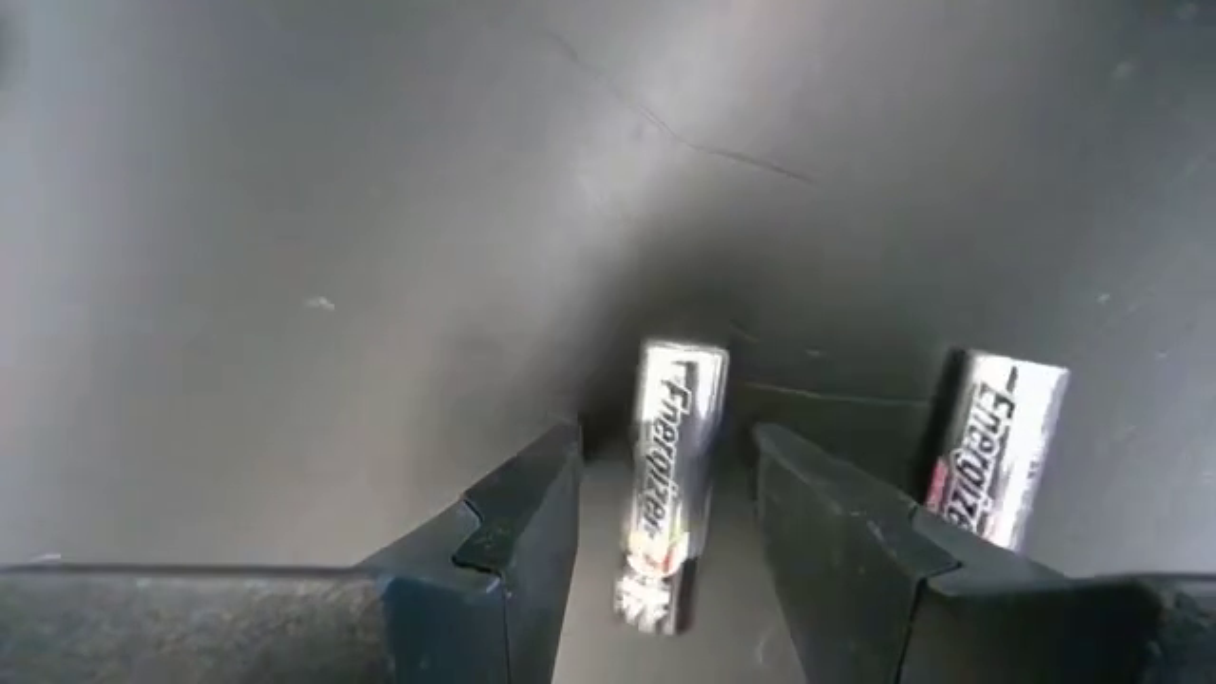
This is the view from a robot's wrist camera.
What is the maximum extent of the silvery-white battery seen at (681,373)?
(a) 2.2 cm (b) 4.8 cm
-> (b) 4.8 cm
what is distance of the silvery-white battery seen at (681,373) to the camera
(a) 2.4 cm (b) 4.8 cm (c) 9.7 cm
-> (c) 9.7 cm
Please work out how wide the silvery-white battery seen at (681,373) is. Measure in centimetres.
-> 1.2 cm
